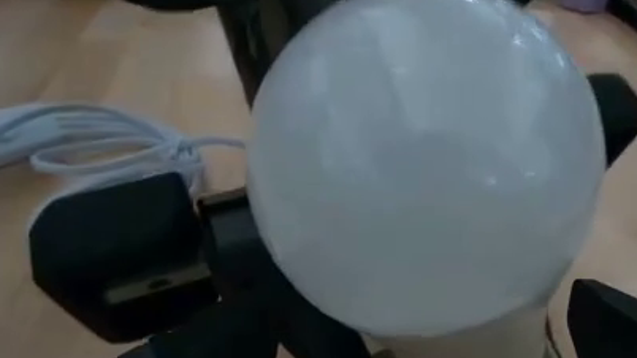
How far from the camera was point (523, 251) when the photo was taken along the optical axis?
0.075 m

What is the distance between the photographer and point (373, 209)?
0.076m

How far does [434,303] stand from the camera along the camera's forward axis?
0.079m

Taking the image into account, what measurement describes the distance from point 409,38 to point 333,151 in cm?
2.0

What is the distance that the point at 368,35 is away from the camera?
0.078 m

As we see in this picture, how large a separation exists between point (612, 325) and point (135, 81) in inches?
14.94

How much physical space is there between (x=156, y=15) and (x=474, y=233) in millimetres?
483

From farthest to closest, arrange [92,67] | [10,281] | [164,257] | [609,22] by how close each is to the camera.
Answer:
[609,22]
[92,67]
[10,281]
[164,257]

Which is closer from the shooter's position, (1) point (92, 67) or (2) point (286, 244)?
(2) point (286, 244)

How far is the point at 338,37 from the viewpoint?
0.079 meters

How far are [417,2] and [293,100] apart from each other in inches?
0.94

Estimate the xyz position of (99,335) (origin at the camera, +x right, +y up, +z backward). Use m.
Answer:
(-0.063, -0.046, -0.154)

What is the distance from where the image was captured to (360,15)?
0.079 metres

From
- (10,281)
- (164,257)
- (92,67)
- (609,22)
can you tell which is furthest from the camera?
(609,22)

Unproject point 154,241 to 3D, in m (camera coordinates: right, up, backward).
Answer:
(-0.041, -0.016, -0.134)

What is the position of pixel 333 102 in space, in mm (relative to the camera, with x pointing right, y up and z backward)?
(2, 11, -77)

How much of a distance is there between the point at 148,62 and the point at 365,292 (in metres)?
0.385

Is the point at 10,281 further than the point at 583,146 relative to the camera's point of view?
Yes

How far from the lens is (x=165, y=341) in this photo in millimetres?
78

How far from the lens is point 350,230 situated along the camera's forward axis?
78 mm

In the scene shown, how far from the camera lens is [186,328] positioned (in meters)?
0.083

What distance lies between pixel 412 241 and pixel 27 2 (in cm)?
55.1

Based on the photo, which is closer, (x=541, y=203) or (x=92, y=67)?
(x=541, y=203)
